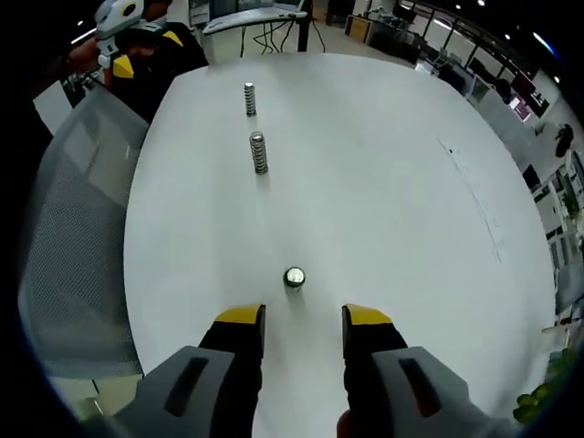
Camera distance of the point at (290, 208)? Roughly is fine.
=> 8 in
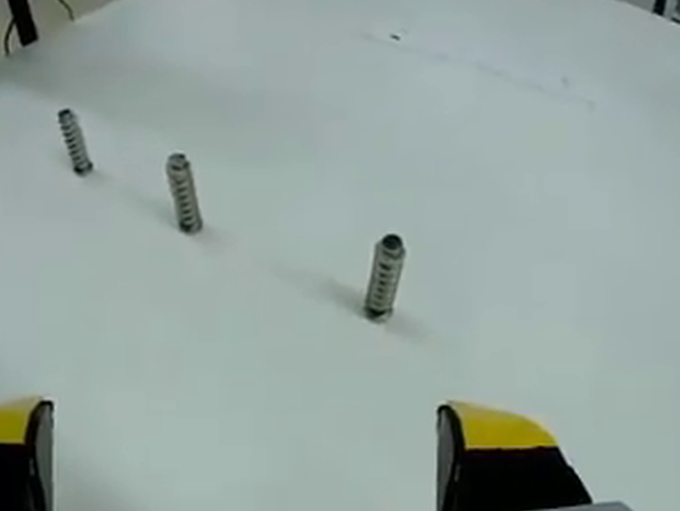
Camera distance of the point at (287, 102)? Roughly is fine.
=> 17 in
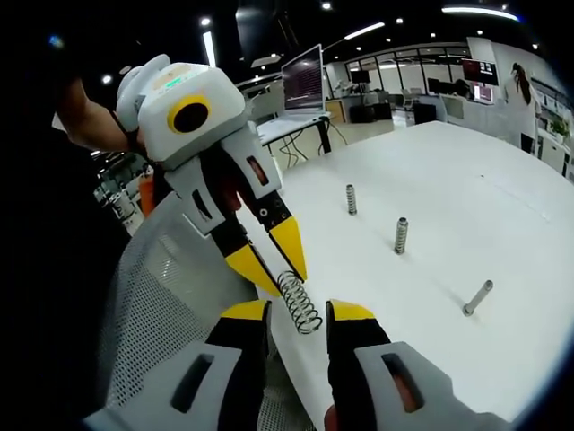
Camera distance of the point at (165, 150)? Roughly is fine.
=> 4 in
